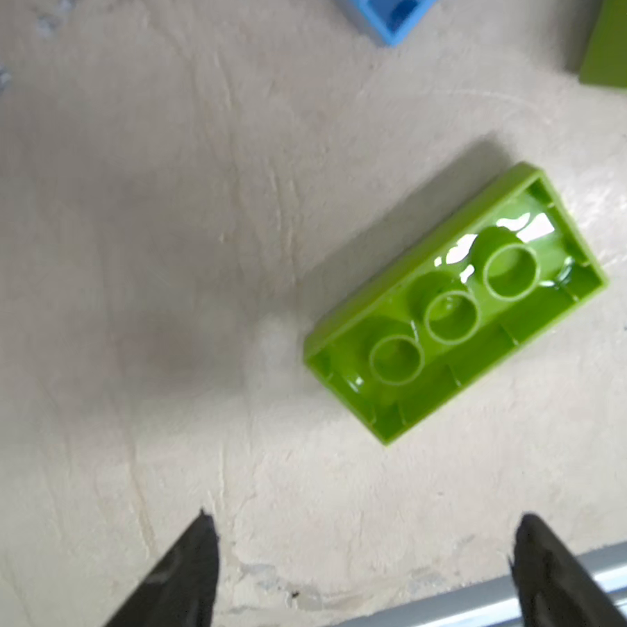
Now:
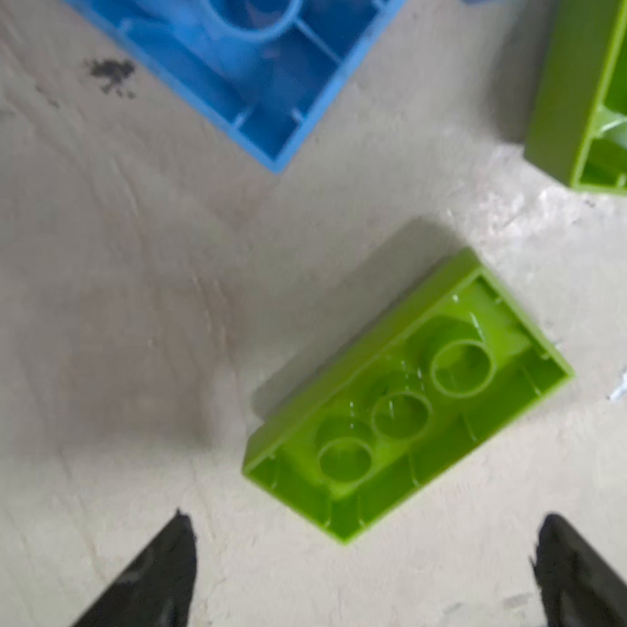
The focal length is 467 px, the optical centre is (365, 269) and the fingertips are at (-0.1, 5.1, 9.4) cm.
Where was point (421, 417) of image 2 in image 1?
[470, 319]
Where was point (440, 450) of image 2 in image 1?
[482, 355]
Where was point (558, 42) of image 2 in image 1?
out of view
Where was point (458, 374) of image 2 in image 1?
[505, 280]
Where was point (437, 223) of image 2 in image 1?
[494, 143]
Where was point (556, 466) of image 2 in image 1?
[574, 395]
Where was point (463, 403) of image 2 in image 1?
[507, 308]
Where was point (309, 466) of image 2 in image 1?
[359, 366]
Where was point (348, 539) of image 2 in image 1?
[390, 440]
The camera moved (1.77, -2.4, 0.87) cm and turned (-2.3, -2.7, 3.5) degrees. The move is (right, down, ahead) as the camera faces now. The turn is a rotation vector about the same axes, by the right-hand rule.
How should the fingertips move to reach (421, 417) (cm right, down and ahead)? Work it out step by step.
Same point in image 1: (470, 319)
Lens distortion: small
With the camera's turn undone = (470, 319) rotated by (2.3, 2.7, -3.5) degrees = (495, 293)
Parallax in y = 293 − 417 = -124 px
Pixels from centre = 293 − 269 = 24 px
Depth = (focal length × move down − pixels from centre × move ahead) ÷ parallax = (467 × (-2.4) − 24 × 0.87) ÷ (-124) = (-1120.8 − 20.88) ÷ (-124) = -1141.68 ÷ (-124) = 9.2 cm
Right of the camera ≈ 1.1 cm
Down from the camera ≈ 2.7 cm
From the fingertips = (right, down, depth) − fingertips = (1.1, 2.7, 9.2) − (-0.1, 5.1, 9.4) = (1.2, -2.4, -0.2) cm
Is that point where the fingertips would close? no
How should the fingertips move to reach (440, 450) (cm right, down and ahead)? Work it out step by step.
Same point in image 1: (482, 355)
Lens distortion: small
With the camera's turn undone = (482, 355) rotated by (2.3, 2.7, -3.5) degrees = (509, 329)
Parallax in y = 329 − 450 = -121 px
Pixels from centre = 329 − 269 = 60 px
Depth = (focal length × move down − pixels from centre × move ahead) ÷ parallax = (467 × (-2.4) − 60 × 0.87) ÷ (-121) = (-1120.8 − 52.2) ÷ (-121) = -1173 ÷ (-121) = 9.7 cm
Right of the camera ≈ 1.6 cm
Down from the camera ≈ 3.5 cm
From the fingertips = (right, down, depth) − fingertips = (1.6, 3.5, 9.7) − (-0.1, 5.1, 9.4) = (1.7, -1.6, 0.3) cm
Is that point where the fingertips would close? maybe
